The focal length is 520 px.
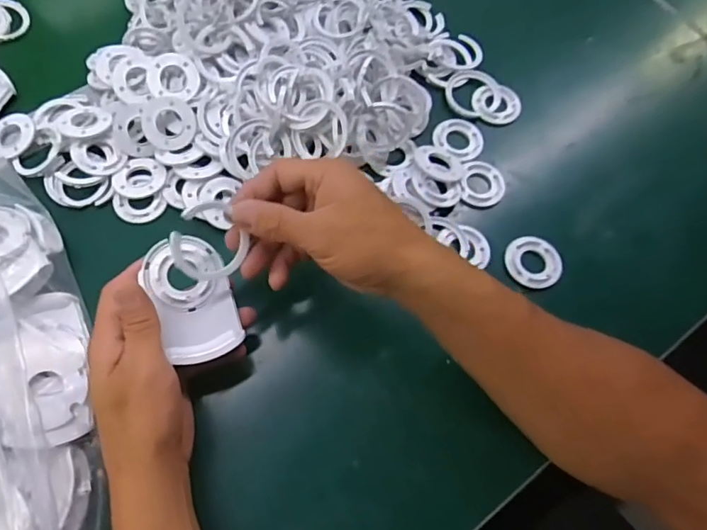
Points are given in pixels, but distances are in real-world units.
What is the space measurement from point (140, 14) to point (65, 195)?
0.187 metres

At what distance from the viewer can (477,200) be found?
17.88 inches

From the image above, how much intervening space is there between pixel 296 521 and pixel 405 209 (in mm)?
250

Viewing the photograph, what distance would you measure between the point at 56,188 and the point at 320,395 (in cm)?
27.4

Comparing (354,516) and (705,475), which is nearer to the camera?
(705,475)

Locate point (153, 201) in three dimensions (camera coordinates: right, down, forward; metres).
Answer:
(-0.167, -0.053, 0.420)

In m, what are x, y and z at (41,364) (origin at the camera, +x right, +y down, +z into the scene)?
(-0.216, 0.069, 0.341)

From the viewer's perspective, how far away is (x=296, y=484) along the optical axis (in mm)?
360

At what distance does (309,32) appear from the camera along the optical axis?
0.481 m

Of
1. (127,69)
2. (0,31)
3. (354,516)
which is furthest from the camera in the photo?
(0,31)

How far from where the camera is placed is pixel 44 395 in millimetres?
334

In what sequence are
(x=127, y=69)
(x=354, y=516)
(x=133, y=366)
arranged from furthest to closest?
(x=127, y=69), (x=354, y=516), (x=133, y=366)

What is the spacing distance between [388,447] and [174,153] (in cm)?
29.1

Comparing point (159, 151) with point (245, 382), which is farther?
point (159, 151)

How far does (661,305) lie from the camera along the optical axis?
0.436m

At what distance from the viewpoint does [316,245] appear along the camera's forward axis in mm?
311

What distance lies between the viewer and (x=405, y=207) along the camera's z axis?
1.433 feet

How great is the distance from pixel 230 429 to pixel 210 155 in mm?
222

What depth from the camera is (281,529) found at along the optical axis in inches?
13.77

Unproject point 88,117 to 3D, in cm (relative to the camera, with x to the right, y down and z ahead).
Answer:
(-22.9, -12.7, 43.1)

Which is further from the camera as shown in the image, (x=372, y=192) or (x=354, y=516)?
(x=354, y=516)

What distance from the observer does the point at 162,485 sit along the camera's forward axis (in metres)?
0.289

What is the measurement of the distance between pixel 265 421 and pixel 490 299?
0.182m
